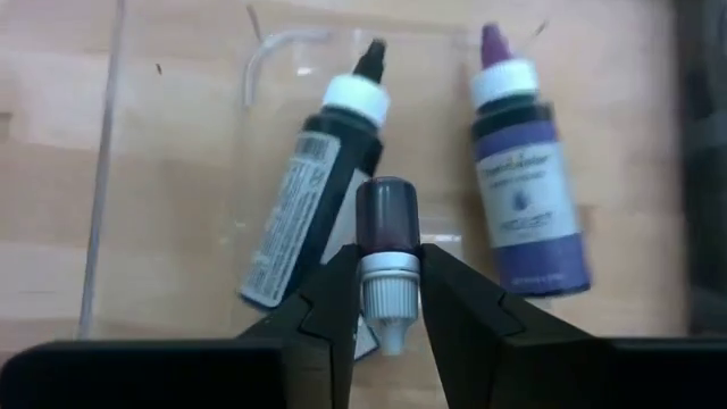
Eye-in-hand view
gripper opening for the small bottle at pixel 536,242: 1.4 inches
